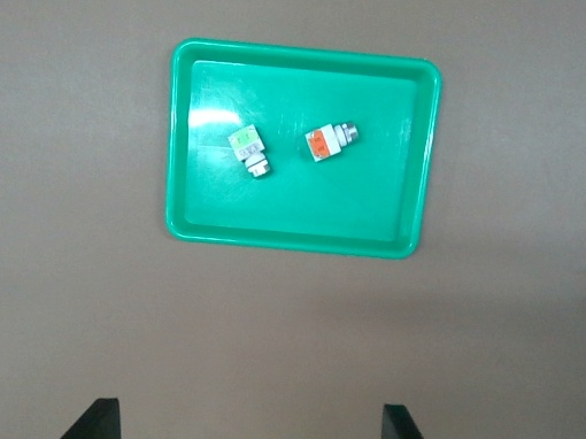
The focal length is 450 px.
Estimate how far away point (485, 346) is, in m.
0.65
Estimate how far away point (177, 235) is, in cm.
59.4
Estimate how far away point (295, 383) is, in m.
0.66
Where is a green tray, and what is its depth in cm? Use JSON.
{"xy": [356, 201], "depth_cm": 60.6}
